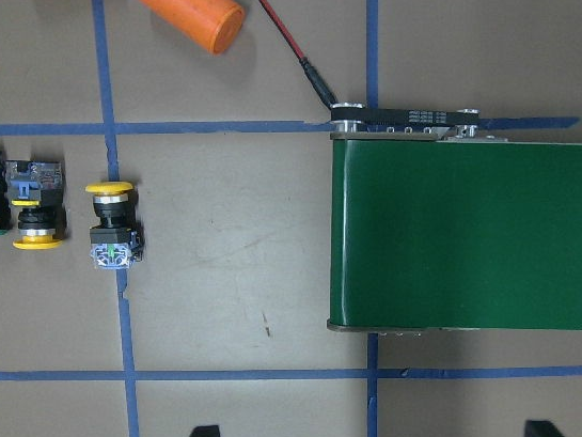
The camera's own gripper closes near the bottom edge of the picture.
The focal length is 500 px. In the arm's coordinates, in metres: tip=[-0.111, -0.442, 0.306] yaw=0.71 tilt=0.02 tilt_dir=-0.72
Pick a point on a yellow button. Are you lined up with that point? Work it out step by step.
Yellow button: pixel (113, 224)
Going straight down, the gripper lands at: (346, 287)
Error right in the picture ≈ -0.204 m
Error up in the picture ≈ 0.051 m
Picture right, in the arm's axes = (cos(yaw), sin(yaw)) = (cos(0.71), sin(0.71)) = (0.758, 0.652)
Picture up, in the arm's axes = (-sin(yaw), cos(yaw)) = (-0.652, 0.758)
Move = error right × picture right + error up × picture up = -0.204 × (0.758, 0.652) + 0.051 × (-0.652, 0.758) = (-0.188, -0.094) m
Target = tip + move = (-0.111, -0.442) + (-0.188, -0.094) = (-0.299, -0.536) m
Distance to move = √((-0.188)² + (-0.094)²) = 0.210 m
Lined up (within 0.02 m)? 0.210 ≥ 0.02, so no
